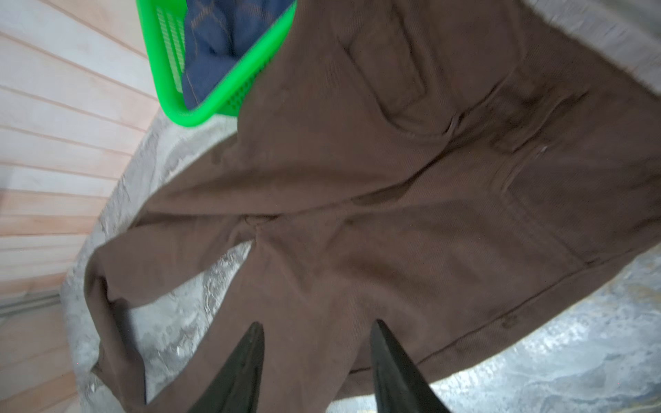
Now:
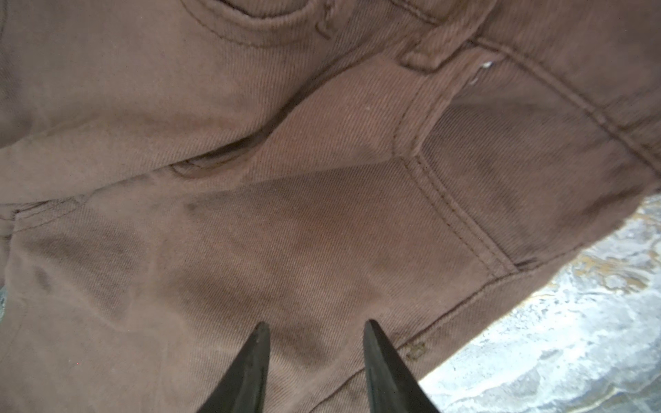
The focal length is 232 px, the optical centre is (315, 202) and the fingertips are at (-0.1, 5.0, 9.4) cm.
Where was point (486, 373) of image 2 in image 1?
[559, 365]
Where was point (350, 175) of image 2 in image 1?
[458, 204]
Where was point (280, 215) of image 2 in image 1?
[411, 227]
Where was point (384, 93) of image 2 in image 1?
[482, 163]
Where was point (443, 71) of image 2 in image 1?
[518, 152]
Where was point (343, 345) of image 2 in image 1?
[454, 314]
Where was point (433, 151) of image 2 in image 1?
[516, 190]
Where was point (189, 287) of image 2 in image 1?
[354, 265]
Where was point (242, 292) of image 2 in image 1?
[387, 272]
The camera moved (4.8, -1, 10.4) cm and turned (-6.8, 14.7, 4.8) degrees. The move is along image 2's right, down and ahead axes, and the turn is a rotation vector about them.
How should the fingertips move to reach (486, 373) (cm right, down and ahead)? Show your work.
Same point in image 1: (559, 365)
Lens distortion: small
Corrected for the turn = (559, 365) rotated by (6.8, -14.7, -4.8) degrees = (457, 288)
Parallax in y = 288 - 373 = -85 px
Pixels from centre = 288 - 202 = 86 px
Depth = (focal length * move down - pixels from centre * move ahead) / parallax = (232 * (-1) - 86 * 10.4) / (-85) = (-232 - 894.4) / (-85) = -1126.4 / (-85) = 13.3 cm
Right of the camera ≈ 9.9 cm
Down from the camera ≈ 9.2 cm
Offset = (right, down, depth) - fingertips = (9.9, 9.2, 13.3) - (-0.1, 5.0, 9.4) = (10.0, 4.2, 3.9) cm
Would the fingertips close on that exact spot? no
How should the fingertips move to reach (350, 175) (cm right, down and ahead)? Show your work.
Same point in image 1: (458, 204)
Lens distortion: small
Corrected for the turn = (458, 204) rotated by (6.8, -14.7, -4.8) degrees = (385, 169)
Parallax in x = 385 - 350 = 35 px
Pixels from centre = 385 - 315 = 70 px
Depth = (focal length * move right - pixels from centre * move ahead) / parallax = (232 * 4.8 - 70 * 10.4) / 35 = (1113.6 - 728) / 35 = 385.6 / 35 = 11.0 cm
Right of the camera = (x - centre x) * depth / focal length = (350 - 315) * 11.0 / 232 = 1.7 cm
Down from the camera = (y - centre y) * depth / focal length = (175 - 202) * 11.0 / 232 = -1.3 cm
Offset = (right, down, depth) - fingertips = (1.7, -1.3, 11.0) - (-0.1, 5.0, 9.4) = (1.8, -6.3, 1.6) cm
Would the fingertips close on that exact spot? no
